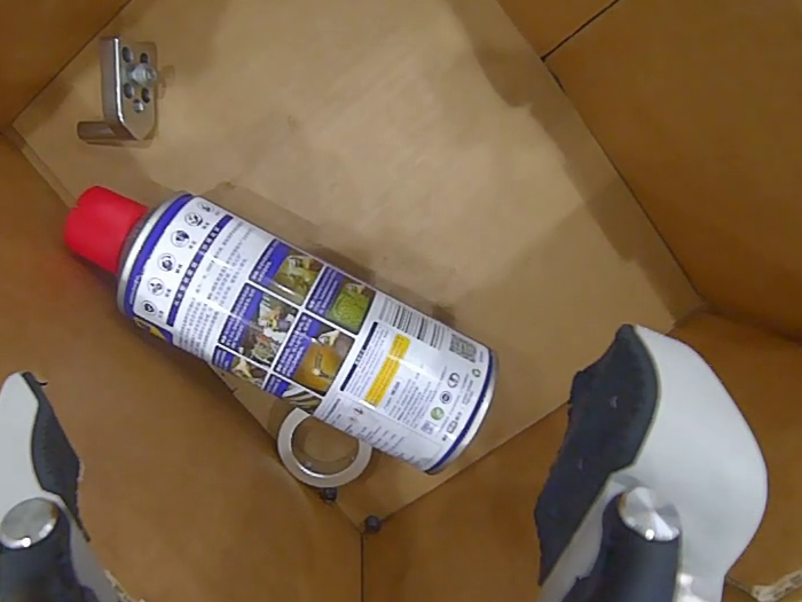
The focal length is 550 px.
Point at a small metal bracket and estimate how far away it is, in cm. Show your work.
Position in the image: (128, 91)
Opposite edges: (116, 143), (122, 38)
Apparent size = √((122 − 116)² + (143 − 38)²) = 105 px
Physical size ≈ 4.4 cm
Distance = focal length × physical size ÷ apparent size = 550 × 4.4 ÷ 105 = 23.0 cm
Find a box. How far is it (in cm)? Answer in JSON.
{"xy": [659, 101], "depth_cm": 18.7}
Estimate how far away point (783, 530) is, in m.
0.152
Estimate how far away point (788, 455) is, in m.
0.170
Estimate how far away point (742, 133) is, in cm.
15.9
